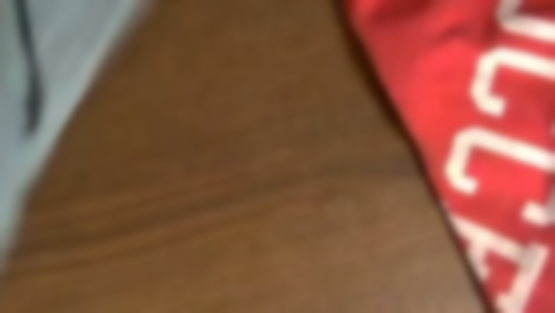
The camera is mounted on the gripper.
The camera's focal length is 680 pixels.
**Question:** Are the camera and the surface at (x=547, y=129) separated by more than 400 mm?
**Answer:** Nope.

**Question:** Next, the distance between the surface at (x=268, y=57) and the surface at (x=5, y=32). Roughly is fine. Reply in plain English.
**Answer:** Taking depth into account, the surface at (x=268, y=57) and the surface at (x=5, y=32) are 123 mm apart.

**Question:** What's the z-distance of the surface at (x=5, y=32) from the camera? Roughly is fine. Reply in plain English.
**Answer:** From the look of it, the surface at (x=5, y=32) is 307 mm from the camera.

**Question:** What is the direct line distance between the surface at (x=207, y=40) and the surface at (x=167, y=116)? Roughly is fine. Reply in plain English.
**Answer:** The 3D distance between the surface at (x=207, y=40) and the surface at (x=167, y=116) comes to 39 mm.

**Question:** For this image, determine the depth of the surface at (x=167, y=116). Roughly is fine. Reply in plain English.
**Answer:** The range from the camera to the surface at (x=167, y=116) is 308 mm.

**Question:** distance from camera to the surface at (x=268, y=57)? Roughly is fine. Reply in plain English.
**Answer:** The estimated depth of the surface at (x=268, y=57) from the camera is 312 mm.

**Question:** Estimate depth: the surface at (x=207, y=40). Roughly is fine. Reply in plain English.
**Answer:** Measured from the camera, the surface at (x=207, y=40) is 311 mm away.

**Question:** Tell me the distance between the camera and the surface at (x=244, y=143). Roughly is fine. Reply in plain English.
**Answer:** Along the camera's viewing axis, the surface at (x=244, y=143) is 310 mm out.

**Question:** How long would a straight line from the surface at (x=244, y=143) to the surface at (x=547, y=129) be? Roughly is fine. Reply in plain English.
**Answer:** The 3D distance between the surface at (x=244, y=143) and the surface at (x=547, y=129) comes to 126 mm.

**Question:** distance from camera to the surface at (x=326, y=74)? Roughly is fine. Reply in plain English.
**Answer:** From the viewpoint of this photo, the surface at (x=326, y=74) is 313 mm away.

